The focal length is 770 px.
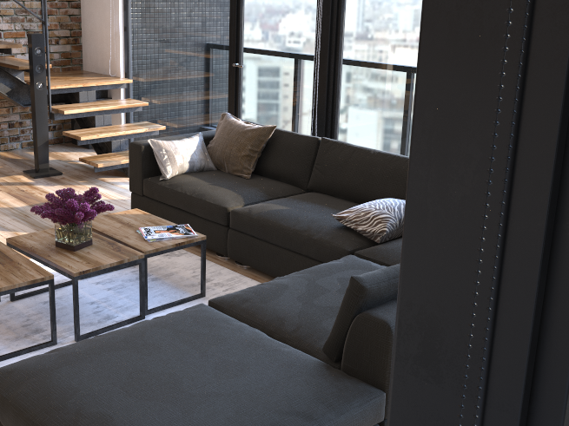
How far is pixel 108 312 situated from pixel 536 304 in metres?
3.50

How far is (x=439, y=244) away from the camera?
0.69 meters

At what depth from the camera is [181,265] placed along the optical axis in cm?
463

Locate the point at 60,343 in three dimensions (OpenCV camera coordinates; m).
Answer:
(-1.05, 0.61, 3.58)

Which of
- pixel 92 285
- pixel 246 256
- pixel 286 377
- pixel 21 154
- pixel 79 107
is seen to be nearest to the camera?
pixel 286 377

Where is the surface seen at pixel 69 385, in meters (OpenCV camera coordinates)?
(-0.70, 0.56, 2.49)

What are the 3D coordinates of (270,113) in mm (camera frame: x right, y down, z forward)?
(-111, -792, 6096)

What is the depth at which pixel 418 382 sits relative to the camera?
2.41 ft

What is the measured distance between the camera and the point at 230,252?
4.66 meters

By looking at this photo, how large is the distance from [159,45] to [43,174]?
5.18ft

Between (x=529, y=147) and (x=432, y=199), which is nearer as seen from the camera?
(x=529, y=147)

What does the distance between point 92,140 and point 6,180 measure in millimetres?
793

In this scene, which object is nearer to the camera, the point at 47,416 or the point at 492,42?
the point at 492,42

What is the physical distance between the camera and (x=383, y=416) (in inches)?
104

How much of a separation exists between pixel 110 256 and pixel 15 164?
144 inches

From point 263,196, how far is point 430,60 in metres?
4.24

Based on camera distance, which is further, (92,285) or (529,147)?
(92,285)

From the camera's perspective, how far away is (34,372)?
2577mm

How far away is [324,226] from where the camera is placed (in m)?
4.25

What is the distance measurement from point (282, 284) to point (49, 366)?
3.78 ft

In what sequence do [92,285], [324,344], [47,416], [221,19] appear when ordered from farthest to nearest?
[221,19] → [92,285] → [324,344] → [47,416]

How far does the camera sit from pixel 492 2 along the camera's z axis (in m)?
0.61

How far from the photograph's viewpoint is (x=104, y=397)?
95.5 inches
